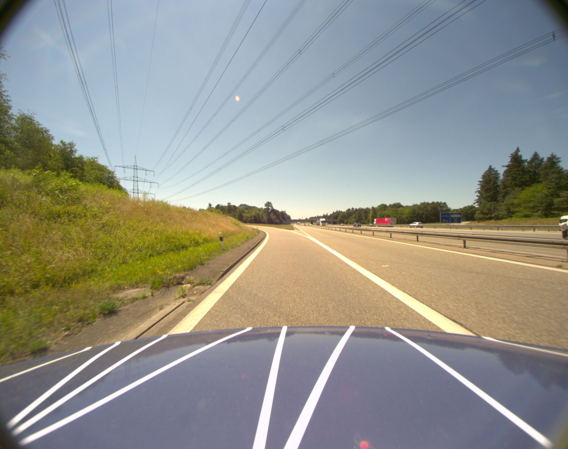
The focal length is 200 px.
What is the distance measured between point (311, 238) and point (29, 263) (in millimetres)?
21294

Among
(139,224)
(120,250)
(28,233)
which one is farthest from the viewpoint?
(139,224)

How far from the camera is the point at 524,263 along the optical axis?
25.0ft

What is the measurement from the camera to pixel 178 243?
997 cm

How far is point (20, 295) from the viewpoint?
3835 millimetres

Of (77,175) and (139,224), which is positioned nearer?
(139,224)

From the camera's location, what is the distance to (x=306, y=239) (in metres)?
21.0

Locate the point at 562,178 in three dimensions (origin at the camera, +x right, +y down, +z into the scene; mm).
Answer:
(89686, -15485, 64575)

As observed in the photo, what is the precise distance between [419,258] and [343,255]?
11.2ft

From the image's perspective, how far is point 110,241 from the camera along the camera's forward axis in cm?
784

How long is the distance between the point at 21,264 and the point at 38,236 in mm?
2439

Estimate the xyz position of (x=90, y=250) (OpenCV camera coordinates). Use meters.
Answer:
(-6.22, 0.77, 6.37)

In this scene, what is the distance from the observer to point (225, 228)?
19.4m

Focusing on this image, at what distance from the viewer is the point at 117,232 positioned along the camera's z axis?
8.47 m

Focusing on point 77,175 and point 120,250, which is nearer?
point 120,250

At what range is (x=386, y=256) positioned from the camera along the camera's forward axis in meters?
9.87

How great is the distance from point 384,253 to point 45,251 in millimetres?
13231

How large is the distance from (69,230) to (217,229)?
10886mm

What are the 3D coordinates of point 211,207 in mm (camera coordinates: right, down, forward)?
(-25810, -6873, 70282)

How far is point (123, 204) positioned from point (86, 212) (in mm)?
3185

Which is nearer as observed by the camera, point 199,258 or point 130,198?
point 199,258

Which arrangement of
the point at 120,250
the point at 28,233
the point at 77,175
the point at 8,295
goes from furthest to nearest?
the point at 77,175 > the point at 120,250 > the point at 28,233 > the point at 8,295

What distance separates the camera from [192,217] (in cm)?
1948
